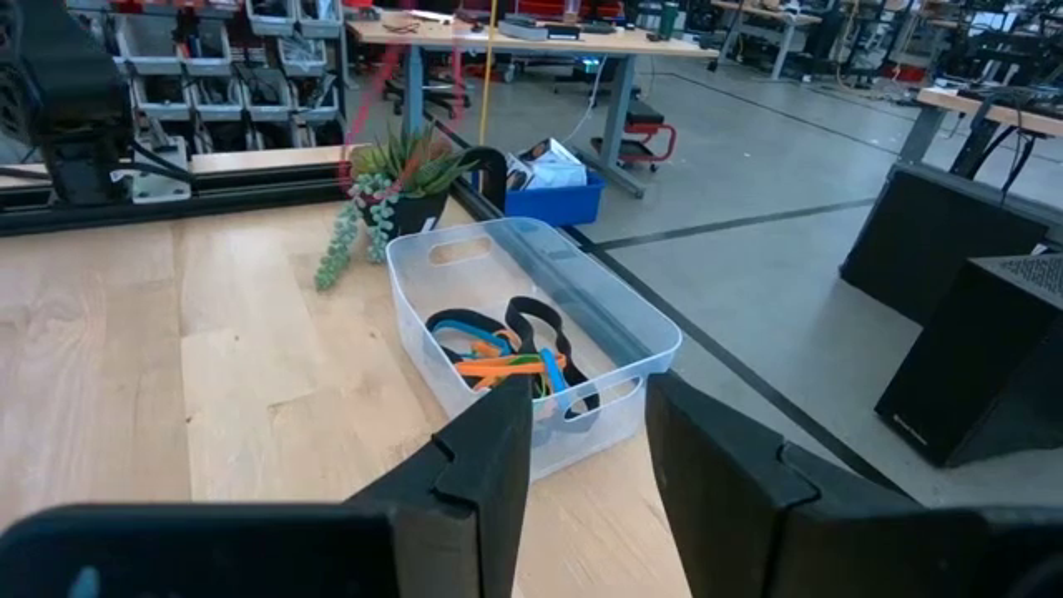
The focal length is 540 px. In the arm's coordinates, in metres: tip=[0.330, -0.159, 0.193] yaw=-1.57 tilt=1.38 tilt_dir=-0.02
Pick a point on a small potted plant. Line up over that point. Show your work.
Small potted plant: pixel (407, 168)
Going straight down, the gripper lands: below the picture
Offset right in the picture ≈ -0.122 m
Offset up in the picture ≈ 0.416 m
Picture right, in the arm's axes = (cos(yaw), sin(yaw)) = (cos(-1.57), sin(-1.57)) = (0.001, -1.000)
Picture up, in the arm's axes = (-sin(yaw), cos(yaw)) = (1.000, 0.001)
Move = offset right · picture right + offset up · picture up = -0.122 · (0.001, -1.000) + 0.416 · (1.000, 0.001) = (0.416, 0.122) m
New position = tip + move = (0.330, -0.159) + (0.416, 0.122) = (0.746, -0.037) m
Length of the move = √(0.416² + 0.122²) = 0.434 m
Lined up already (within 0.02 m)? 0.434 ≥ 0.02, so no
